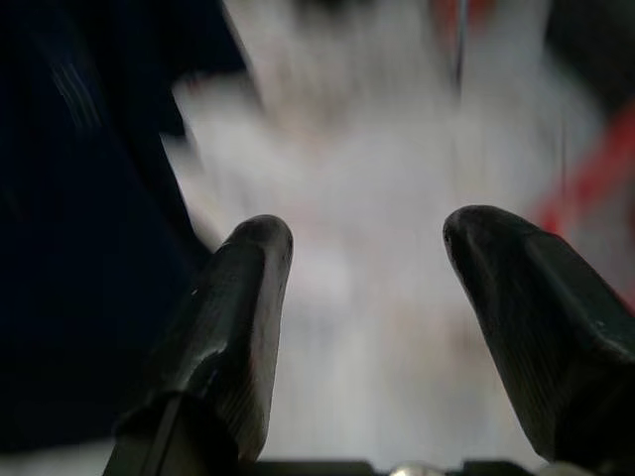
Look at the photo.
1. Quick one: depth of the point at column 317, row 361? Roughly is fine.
31 inches or so.
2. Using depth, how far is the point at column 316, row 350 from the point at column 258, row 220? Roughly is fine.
Roughly 30 inches.
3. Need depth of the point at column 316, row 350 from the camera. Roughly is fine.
I'd say 32 inches.
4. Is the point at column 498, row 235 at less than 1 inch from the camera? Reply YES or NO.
NO.
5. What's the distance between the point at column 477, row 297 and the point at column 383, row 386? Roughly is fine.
Somewhere around 30 inches.
